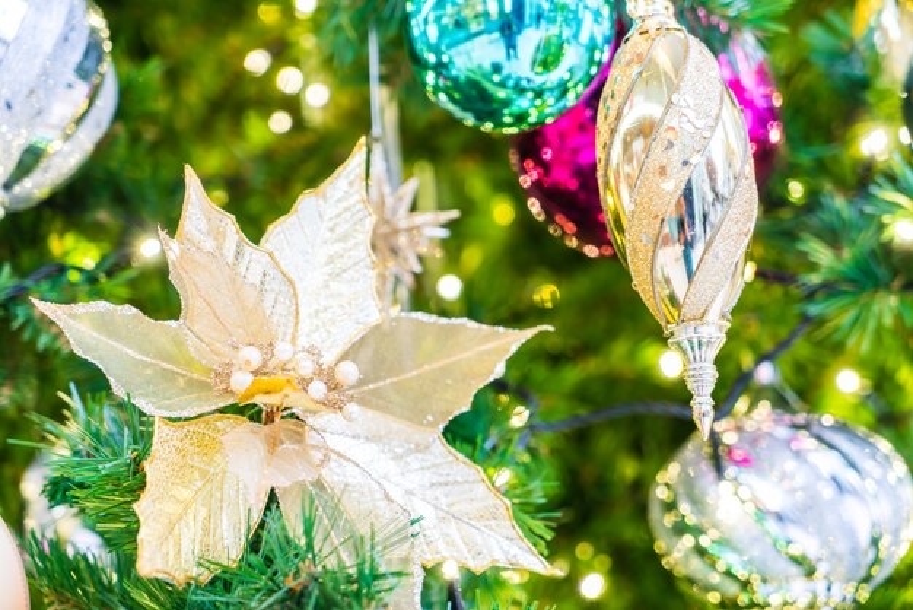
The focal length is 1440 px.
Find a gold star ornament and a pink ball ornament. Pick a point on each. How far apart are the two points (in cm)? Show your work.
Gold star ornament: at (401, 229), depth ≈ 63.1 cm
Pink ball ornament: at (575, 143), depth ≈ 56.9 cm
Offset in the image plane ≈ 7.7 cm
Depth offset = 63.1 − 56.9 = 6.2 cm
Distance = √(offset in the image plane² + depth offset²) = √(7.7² + 6.2²) = 9.9 cm
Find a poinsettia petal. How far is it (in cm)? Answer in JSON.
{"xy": [433, 492], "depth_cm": 50.5}
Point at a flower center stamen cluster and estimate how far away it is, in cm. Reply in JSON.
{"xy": [289, 378], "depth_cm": 48.8}
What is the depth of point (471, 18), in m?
0.521
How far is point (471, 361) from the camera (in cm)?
50.7
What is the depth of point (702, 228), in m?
0.477
